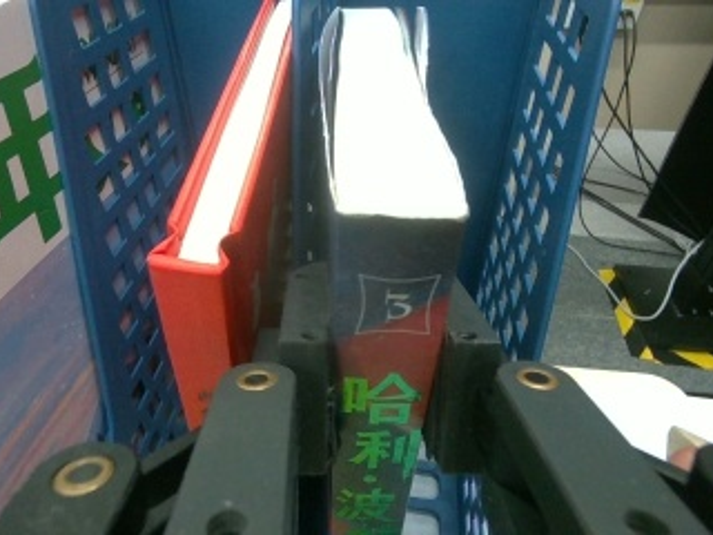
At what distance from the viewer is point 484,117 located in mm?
235

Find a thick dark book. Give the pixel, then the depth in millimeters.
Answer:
(393,324), 75 millimeters

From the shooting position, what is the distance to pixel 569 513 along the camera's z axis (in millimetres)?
52

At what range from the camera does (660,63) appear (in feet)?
4.190

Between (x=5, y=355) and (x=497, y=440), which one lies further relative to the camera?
(x=5, y=355)

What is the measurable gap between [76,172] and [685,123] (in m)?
1.324

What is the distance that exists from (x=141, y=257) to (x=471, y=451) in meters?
0.180

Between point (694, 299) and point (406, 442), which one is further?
point (694, 299)

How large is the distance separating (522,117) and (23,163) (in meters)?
0.190

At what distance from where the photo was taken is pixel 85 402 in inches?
7.44

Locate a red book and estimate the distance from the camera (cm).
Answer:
(223,244), 7.0 cm

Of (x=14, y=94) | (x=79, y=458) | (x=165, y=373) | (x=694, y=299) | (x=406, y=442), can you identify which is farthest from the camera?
(x=694, y=299)

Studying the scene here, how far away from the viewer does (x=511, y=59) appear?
0.713ft

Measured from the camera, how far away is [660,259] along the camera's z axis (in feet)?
4.955

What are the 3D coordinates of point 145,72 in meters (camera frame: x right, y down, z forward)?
(-0.092, -0.085, 0.205)

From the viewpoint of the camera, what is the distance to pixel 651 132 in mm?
1403

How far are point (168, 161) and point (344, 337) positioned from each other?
193mm

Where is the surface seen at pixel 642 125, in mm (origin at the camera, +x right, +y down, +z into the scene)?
(789, -392, 1391)

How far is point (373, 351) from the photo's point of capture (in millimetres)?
78
